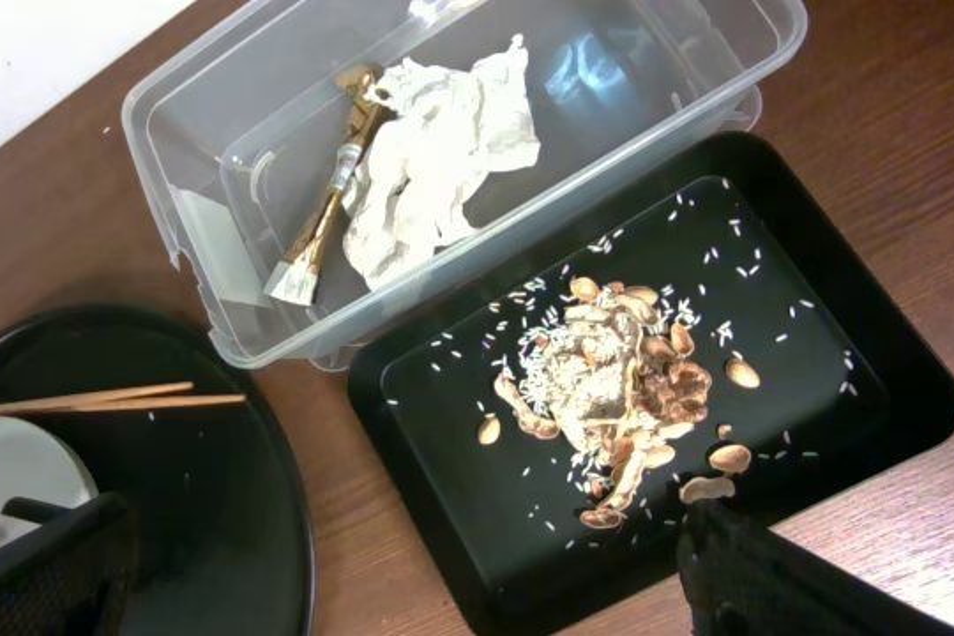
(1) To get my fingers lined up with the shallow black rectangular tray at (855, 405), which way and how far do I move sideways? Roughly is fine.
Solution: 0.25 m to the right
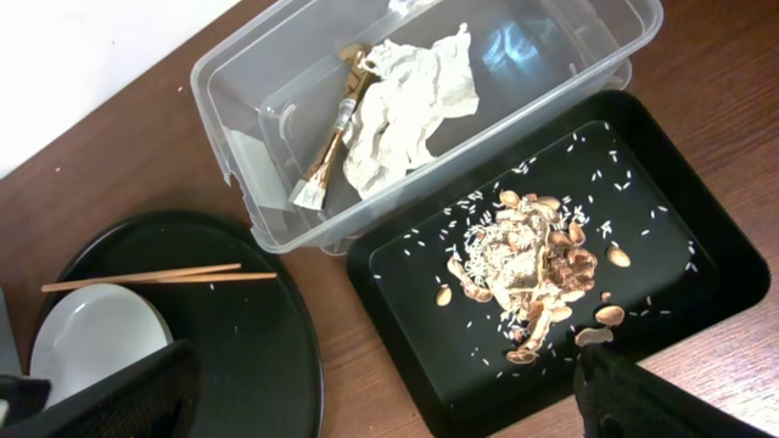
(2) To get my fingers lined up with the shallow black rectangular tray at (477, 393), which way and how far do I move sideways? Roughly is fine.
Solution: 0.08 m to the right
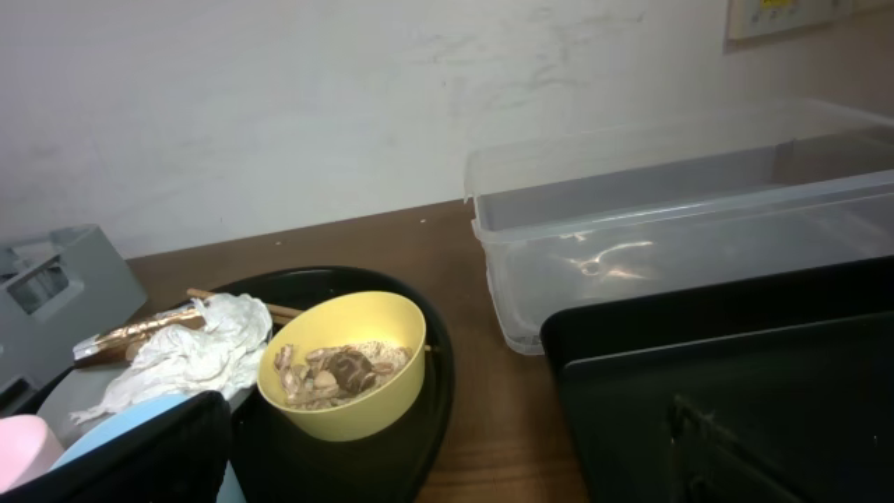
(3) To get my fingers lined up with the pink cup, which way and how far do I move sideways? Roughly is fine.
Solution: 0.21 m to the left
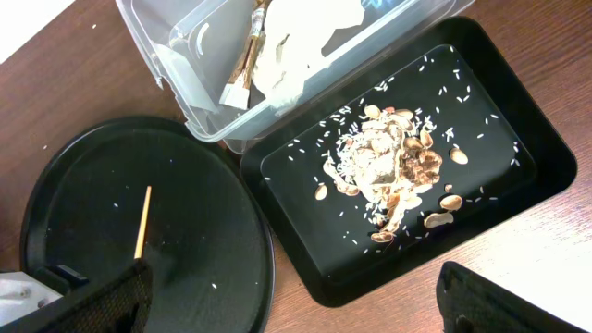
(4) To get my fingers lined up with the shallow black rectangular tray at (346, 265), which way and how far do I move sideways? Roughly is fine.
Solution: 0.06 m to the right
